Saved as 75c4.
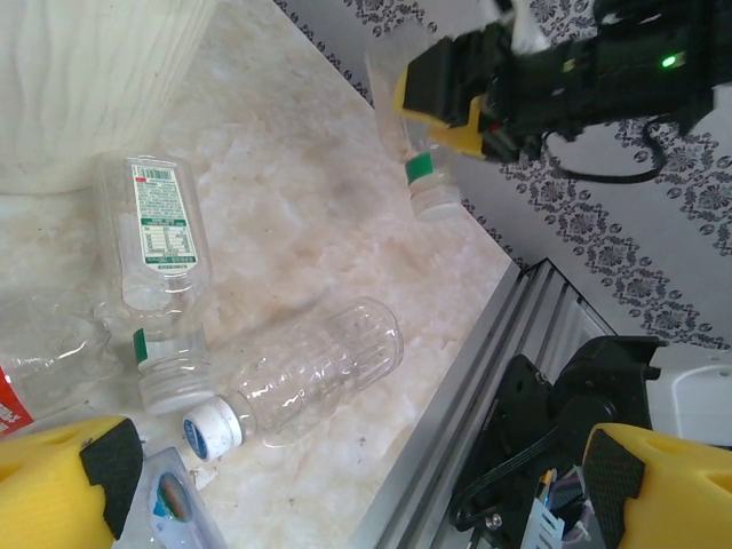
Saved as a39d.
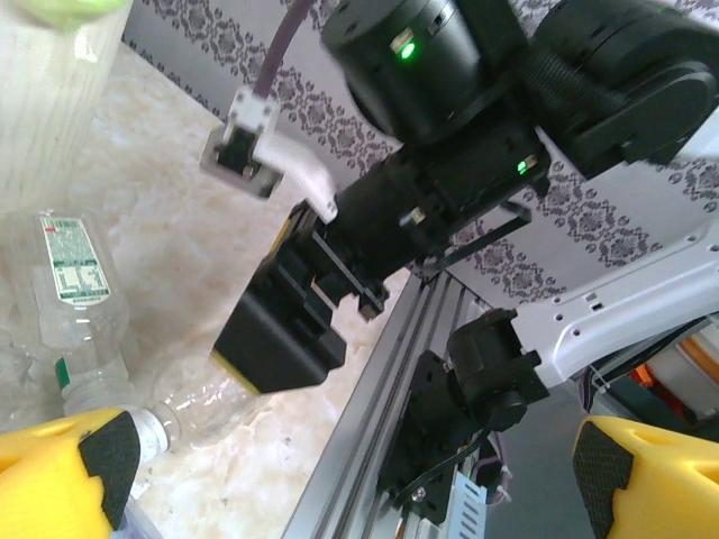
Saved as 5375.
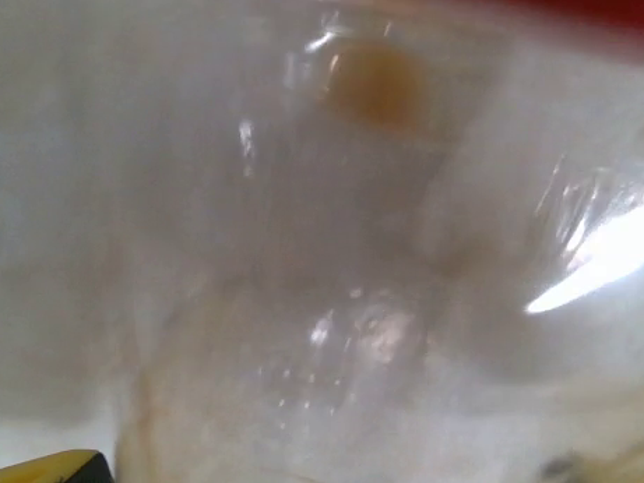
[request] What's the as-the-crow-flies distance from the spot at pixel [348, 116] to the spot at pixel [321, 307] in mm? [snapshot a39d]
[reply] 521 mm
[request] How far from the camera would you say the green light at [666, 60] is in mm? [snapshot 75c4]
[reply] 245 mm
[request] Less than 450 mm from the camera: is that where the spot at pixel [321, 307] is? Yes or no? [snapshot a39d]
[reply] Yes
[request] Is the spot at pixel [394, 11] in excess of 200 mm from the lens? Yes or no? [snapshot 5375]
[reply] No
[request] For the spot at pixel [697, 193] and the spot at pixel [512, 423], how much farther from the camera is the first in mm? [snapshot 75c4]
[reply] 116 mm
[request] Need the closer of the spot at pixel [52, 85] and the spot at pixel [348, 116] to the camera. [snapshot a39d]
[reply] The spot at pixel [52, 85]
